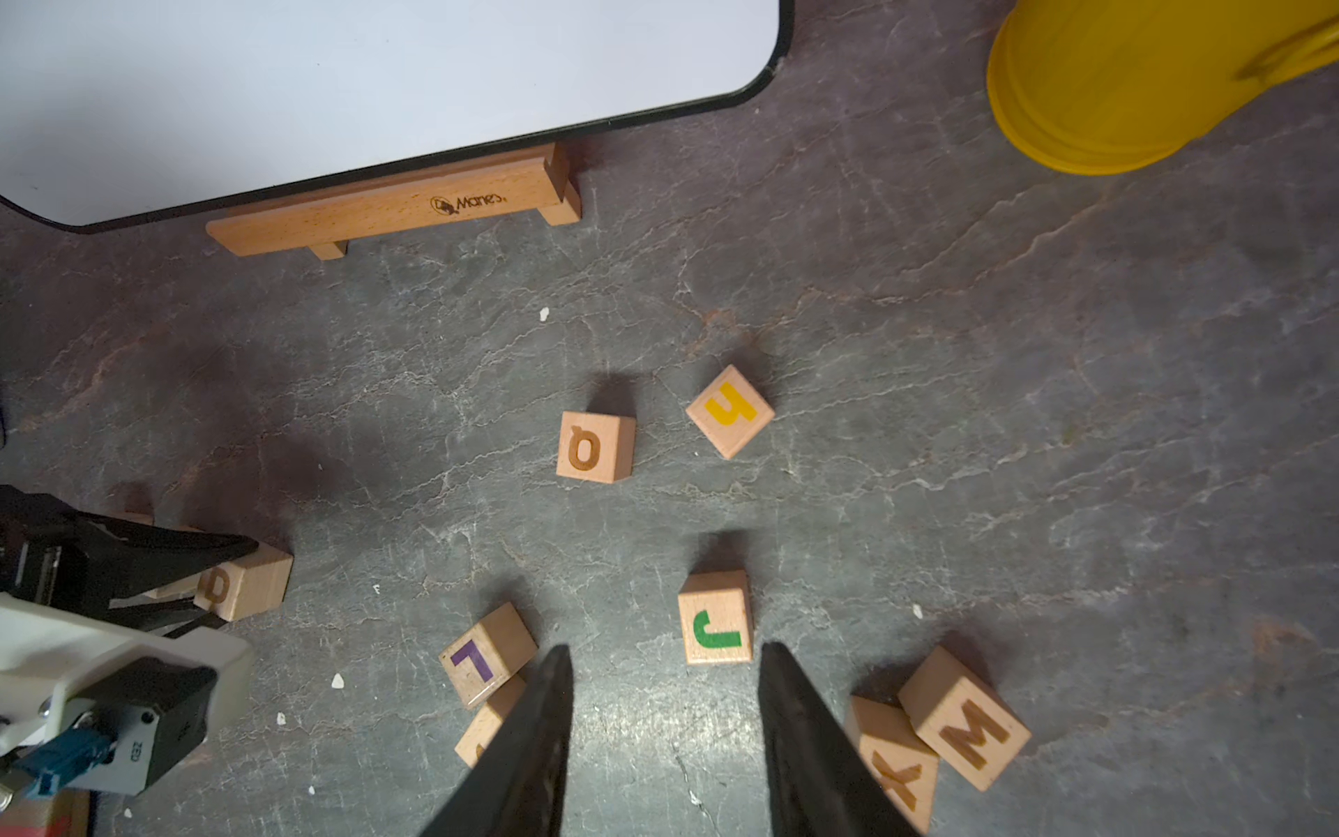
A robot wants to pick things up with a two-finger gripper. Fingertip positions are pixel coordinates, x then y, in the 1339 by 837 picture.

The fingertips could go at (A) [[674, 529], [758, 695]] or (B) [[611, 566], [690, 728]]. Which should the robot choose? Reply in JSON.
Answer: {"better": "A", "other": "misses"}

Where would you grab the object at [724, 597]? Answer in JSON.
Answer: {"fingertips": [[668, 612], [773, 604]]}

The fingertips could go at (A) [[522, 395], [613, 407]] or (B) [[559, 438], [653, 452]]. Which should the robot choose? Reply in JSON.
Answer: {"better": "B", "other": "finger_hits_object"}

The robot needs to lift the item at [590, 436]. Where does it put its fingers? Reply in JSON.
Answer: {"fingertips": [[534, 467], [679, 417]]}

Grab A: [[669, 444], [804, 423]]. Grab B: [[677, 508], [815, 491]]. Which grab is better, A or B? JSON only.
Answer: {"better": "A", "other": "misses"}

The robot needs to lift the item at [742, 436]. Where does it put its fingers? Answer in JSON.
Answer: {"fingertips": [[695, 451], [771, 376]]}

